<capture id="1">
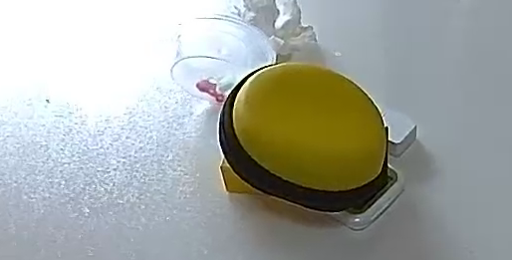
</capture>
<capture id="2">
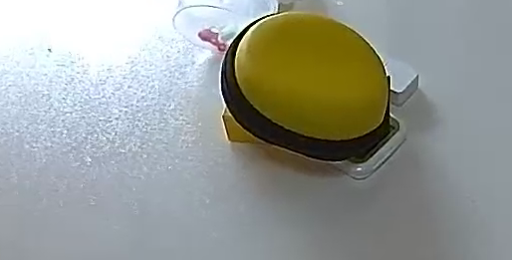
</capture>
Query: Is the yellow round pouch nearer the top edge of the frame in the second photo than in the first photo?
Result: yes
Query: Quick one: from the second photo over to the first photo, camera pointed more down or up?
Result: up
